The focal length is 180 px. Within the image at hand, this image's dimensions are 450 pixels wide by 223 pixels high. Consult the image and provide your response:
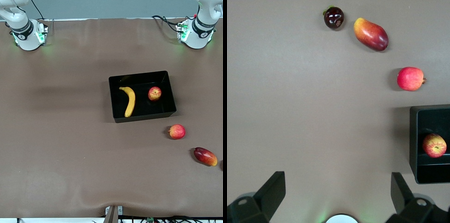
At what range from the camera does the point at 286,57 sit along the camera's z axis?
0.62m

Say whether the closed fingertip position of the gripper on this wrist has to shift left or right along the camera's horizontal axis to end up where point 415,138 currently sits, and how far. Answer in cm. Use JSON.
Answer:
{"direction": "right", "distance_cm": 23.2}

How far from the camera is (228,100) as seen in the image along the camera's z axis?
0.67 metres

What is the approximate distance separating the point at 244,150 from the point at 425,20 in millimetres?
781

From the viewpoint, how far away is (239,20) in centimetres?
60.8

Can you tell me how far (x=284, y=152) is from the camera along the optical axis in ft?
2.26

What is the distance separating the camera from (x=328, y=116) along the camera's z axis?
64.1 centimetres

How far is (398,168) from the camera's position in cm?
65.4

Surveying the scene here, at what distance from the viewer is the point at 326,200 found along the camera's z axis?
2.326ft

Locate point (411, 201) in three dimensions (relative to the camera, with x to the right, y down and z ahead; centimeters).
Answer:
(4.5, 5.5, 10.6)

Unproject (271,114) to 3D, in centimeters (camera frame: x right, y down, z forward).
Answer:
(-24.0, 1.1, 66.2)

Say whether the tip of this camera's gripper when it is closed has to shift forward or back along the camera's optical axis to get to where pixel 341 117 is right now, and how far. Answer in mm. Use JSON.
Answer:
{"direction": "forward", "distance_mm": 473}

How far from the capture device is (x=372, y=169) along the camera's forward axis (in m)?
0.67

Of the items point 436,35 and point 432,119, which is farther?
point 432,119

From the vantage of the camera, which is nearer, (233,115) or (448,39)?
(448,39)

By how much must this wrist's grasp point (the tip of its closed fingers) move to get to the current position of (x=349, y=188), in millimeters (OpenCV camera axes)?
(43, 231, 525)

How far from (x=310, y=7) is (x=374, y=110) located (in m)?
0.39

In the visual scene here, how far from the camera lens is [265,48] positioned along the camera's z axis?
617 mm

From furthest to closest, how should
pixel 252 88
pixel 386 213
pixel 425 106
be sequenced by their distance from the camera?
pixel 386 213 > pixel 252 88 > pixel 425 106

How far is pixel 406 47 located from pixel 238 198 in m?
0.60

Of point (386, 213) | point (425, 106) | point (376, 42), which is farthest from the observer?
point (386, 213)

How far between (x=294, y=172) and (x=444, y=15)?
2.450ft

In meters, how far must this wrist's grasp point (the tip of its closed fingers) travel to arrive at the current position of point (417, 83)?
0.45

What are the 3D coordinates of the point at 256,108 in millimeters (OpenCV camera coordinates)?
(-293, -12, 663)

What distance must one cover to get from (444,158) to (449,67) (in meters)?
0.32

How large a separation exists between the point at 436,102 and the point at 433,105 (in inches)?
0.82

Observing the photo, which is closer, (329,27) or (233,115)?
(329,27)
